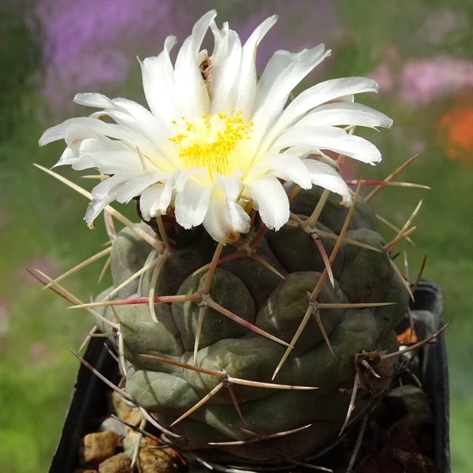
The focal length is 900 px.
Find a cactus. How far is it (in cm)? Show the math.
Position in the image: (247, 348)
Edges: (124, 374), (401, 281)
Span in pixels = √((401 - 124)² + (374 - 281)²) = 292 px
Actual span ≈ 5.6 cm
Distance = focal length · actual span / span in pixels = 900 · 5.6 / 292 = 17.3 cm
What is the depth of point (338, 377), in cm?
17.2
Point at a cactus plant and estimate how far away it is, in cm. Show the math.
Position in the image: (242, 251)
Edges: (198, 24), (280, 459)
Span in pixels = √((280 - 198)² + (459 - 24)²) = 443 px
Actual span ≈ 8.5 cm
Distance = focal length · actual span / span in pixels = 900 · 8.5 / 443 = 17.3 cm
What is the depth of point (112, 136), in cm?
16.6
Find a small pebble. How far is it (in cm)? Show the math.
Position in the image: (97, 448)
Edges: (79, 463), (115, 433)
Span in pixels = √((115 - 79)² + (463 - 433)²) = 47 px
Actual span ≈ 1.1 cm
Distance = focal length · actual span / span in pixels = 900 · 1.1 / 47 = 21.1 cm
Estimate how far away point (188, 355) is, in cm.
17.3
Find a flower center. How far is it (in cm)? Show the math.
Position in the image: (214, 143)
Edges: (174, 143), (249, 138)
Span in pixels = √((249 - 174)² + (143 - 138)²) = 75 px
Actual span ≈ 1.4 cm
Distance = focal length · actual span / span in pixels = 900 · 1.4 / 75 = 16.8 cm
